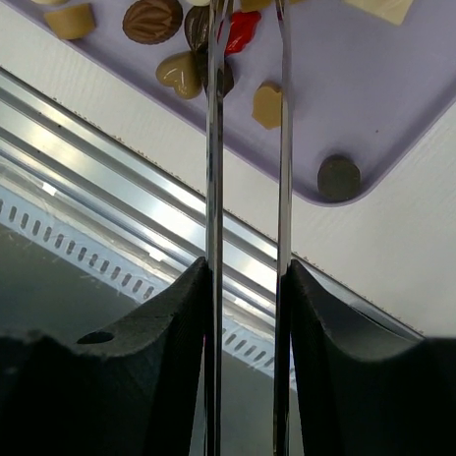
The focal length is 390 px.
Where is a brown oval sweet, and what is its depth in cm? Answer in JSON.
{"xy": [151, 21], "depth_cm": 21.8}
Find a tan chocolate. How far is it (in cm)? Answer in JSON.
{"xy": [71, 23], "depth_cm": 22.1}
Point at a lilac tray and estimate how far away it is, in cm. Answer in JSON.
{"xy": [374, 82], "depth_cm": 22.9}
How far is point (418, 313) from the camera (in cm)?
31.5
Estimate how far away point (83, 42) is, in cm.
23.8
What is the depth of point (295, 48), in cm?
22.7
